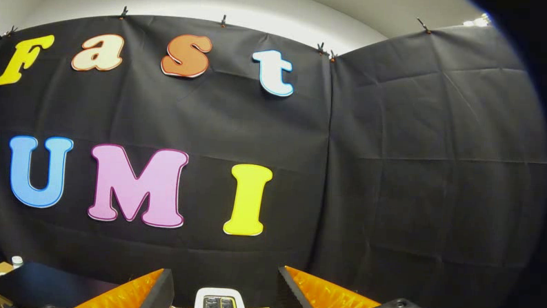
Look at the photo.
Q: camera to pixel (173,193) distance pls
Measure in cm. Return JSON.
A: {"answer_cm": 75.3}
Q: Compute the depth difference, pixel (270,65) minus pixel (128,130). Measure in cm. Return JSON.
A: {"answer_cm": 28.6}
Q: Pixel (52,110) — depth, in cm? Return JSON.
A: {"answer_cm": 55.2}
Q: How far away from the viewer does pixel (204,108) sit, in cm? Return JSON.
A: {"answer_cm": 84.9}
